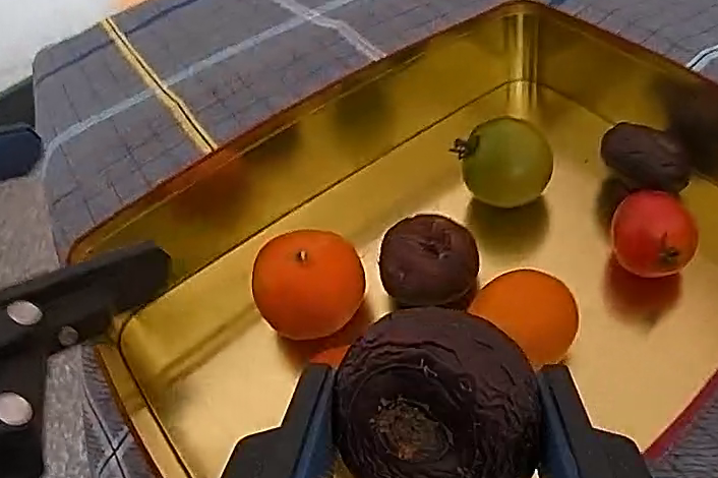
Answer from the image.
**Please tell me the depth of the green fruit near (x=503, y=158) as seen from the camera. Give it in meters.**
About 0.235 m.

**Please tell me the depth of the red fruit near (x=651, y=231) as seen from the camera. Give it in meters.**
About 0.208 m.

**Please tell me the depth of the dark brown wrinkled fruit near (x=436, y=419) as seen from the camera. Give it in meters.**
About 0.102 m.

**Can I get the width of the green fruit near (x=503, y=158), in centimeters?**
About 3.5 cm.

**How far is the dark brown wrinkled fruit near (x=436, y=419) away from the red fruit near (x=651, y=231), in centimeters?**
About 13.3 cm.

